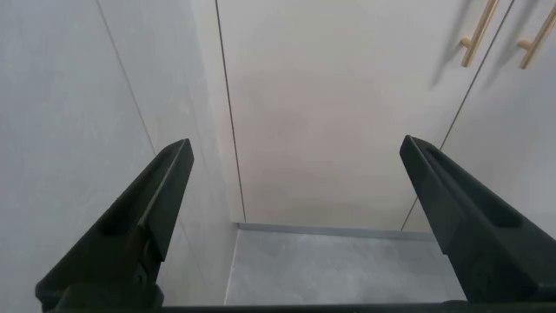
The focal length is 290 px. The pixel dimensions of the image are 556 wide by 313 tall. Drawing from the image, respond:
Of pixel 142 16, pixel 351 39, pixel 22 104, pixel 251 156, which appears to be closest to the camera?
pixel 22 104

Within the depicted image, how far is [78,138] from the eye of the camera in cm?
17.7

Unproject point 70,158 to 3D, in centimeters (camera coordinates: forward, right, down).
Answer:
(17.3, -12.7, -0.1)

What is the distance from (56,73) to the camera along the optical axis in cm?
15.7

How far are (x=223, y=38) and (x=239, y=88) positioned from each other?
0.258 feet

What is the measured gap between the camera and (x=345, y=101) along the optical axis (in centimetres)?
45.6

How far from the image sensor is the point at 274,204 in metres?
0.647

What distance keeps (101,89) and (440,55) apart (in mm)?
419

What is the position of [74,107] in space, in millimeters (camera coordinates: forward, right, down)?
(172, -124, -32)

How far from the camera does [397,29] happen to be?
1.235 ft

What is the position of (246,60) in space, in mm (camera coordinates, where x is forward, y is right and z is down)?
(416, -45, -146)

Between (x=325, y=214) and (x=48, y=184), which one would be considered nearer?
(x=48, y=184)

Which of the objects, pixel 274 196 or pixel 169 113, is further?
pixel 274 196

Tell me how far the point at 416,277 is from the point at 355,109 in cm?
49.1

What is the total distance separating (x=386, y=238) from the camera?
763 mm

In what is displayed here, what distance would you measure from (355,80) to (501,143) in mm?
311

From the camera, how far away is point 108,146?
0.208 m

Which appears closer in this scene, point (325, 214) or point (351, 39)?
point (351, 39)

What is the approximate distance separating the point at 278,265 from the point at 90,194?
0.597m

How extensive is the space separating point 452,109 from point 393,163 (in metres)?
0.140

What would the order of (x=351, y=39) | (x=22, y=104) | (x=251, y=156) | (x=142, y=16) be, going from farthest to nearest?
(x=251, y=156)
(x=351, y=39)
(x=142, y=16)
(x=22, y=104)

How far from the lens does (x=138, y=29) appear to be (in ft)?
0.784

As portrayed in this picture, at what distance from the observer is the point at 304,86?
441 mm
